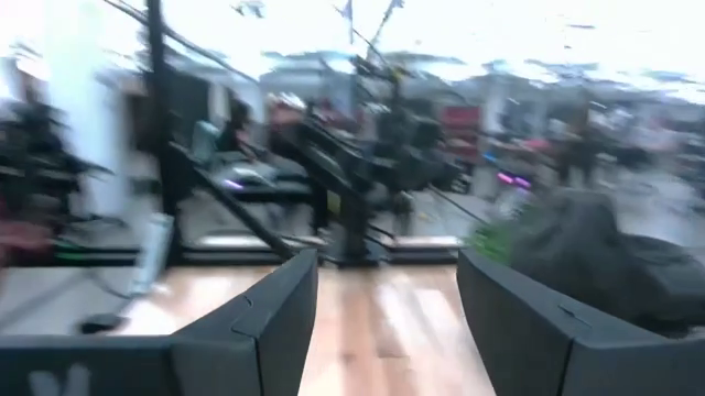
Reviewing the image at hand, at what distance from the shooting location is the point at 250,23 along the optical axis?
10.521 ft

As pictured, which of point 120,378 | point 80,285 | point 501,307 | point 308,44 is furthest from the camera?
point 308,44

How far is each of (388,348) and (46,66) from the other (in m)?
4.04

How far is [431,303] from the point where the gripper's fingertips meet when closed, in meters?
0.50

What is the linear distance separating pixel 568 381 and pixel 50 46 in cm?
428.8

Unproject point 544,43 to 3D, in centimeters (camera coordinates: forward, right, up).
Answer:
(369.5, 199.7, 163.8)

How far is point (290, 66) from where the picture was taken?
329.6cm

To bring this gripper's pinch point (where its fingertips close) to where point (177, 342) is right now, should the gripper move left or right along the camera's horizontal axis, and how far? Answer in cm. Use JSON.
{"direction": "left", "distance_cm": 2.9}

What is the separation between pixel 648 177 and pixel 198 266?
4702 millimetres

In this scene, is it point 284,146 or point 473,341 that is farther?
point 284,146

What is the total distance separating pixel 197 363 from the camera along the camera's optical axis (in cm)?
4.0

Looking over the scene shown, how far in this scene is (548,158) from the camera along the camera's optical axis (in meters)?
3.99

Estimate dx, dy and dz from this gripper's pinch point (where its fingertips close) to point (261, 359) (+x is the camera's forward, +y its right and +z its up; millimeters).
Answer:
(-49, -26, -8)

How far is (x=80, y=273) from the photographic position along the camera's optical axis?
655 mm

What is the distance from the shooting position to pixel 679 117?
3646mm

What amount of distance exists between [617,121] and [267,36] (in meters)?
3.71

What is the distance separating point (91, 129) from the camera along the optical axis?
3418mm

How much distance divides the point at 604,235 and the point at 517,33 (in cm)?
406.1

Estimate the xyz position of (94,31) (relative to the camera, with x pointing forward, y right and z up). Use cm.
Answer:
(333.0, -244.9, 159.4)

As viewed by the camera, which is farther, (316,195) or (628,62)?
(628,62)

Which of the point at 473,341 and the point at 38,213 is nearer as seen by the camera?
the point at 473,341

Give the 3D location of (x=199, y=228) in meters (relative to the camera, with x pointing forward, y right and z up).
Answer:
(0.780, -0.337, -0.062)

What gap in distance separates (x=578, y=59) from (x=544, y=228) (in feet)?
13.86

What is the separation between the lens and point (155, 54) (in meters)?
0.61

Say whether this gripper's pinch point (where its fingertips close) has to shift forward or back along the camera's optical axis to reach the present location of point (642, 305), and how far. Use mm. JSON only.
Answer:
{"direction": "forward", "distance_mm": 231}

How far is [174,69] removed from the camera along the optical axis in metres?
0.64

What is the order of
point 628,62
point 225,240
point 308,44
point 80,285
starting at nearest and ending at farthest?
1. point 80,285
2. point 225,240
3. point 308,44
4. point 628,62
